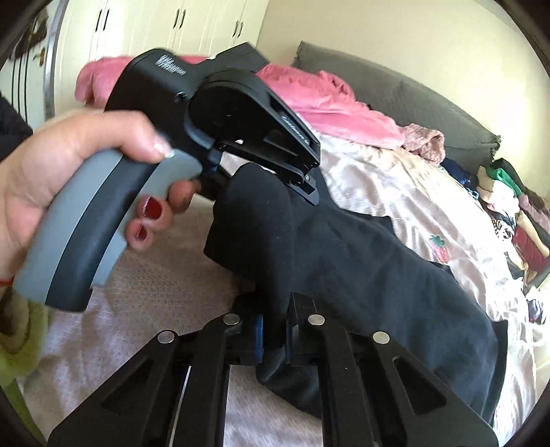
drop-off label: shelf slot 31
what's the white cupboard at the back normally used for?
storing things such as clothes
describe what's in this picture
A hand with red nail polish holds a black and grey handheld gripper that is lifting a black garment over a bed with patterned sheets.
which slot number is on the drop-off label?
The label says slot 31.
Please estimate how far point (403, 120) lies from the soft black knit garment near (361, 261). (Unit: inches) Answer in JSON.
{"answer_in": 73.1}
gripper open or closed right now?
It's closed on some black fabric.
